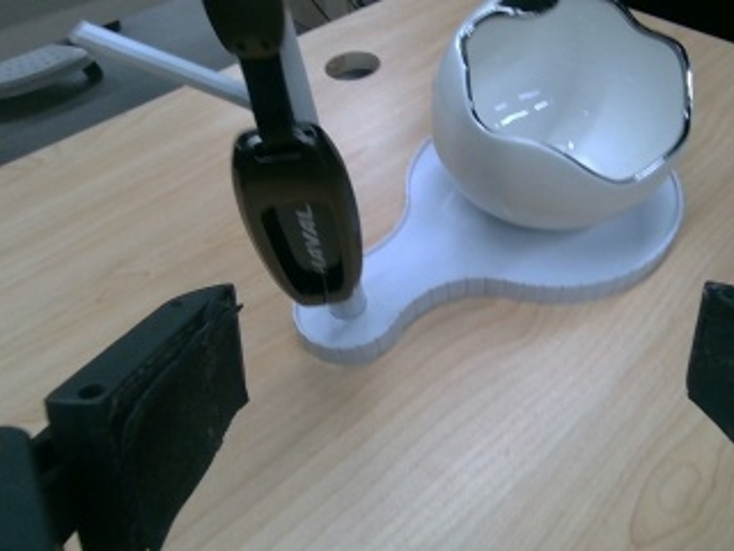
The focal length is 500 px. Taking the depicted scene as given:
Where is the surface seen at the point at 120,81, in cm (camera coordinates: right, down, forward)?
(-82.8, -65.5, 175.3)

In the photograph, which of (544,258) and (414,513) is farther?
(544,258)

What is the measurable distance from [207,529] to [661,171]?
0.850 ft

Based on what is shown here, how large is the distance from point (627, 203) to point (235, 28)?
18.9cm

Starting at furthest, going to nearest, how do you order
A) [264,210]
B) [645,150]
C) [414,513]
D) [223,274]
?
[223,274] > [645,150] > [414,513] > [264,210]

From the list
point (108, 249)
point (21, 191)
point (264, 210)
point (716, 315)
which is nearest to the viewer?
point (716, 315)

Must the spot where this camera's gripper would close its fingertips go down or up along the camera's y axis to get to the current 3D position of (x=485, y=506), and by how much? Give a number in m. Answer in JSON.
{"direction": "down", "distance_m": 0.090}

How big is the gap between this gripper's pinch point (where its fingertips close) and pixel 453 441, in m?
0.133

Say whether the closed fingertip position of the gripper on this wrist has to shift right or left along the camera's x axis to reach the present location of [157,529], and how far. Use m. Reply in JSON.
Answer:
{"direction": "left", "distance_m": 0.048}

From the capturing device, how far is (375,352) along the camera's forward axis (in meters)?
0.254

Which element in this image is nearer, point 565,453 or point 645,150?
point 565,453

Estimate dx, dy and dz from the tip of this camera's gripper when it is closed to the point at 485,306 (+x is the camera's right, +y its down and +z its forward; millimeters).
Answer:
(45, 9, 156)

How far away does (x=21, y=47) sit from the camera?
1.202 meters

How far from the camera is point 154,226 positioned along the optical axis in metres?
0.344

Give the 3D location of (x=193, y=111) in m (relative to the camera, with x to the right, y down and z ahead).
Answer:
(-0.143, -0.137, 0.429)

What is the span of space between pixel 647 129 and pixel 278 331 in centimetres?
23.2

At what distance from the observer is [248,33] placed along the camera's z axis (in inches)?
5.42

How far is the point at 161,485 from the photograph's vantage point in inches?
2.79

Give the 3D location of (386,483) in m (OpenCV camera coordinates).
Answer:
(0.009, 0.091, 0.218)

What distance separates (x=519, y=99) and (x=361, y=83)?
0.171 m

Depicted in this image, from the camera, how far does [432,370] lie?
0.816 feet

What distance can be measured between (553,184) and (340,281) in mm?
106

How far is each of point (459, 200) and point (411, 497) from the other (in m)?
0.172

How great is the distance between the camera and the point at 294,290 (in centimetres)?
21.3

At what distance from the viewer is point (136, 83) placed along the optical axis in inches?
68.02

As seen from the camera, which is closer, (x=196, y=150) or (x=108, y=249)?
(x=108, y=249)

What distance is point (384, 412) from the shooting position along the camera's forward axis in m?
0.239
